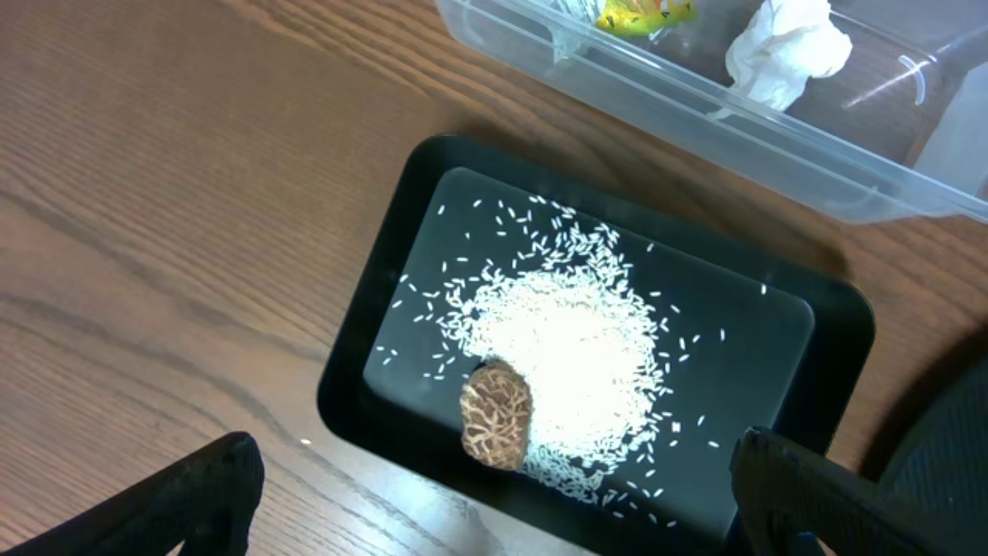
How far must the end effector travel sideways and vertically to aim directly at the tissue near 791,48 (centimetres)? Answer: right 16.3; up 6.6
The tissue near 791,48: still ahead of the fingertips after they advance 10cm in the direction they face? Write 1 for yes and 0 for no. Answer: 1
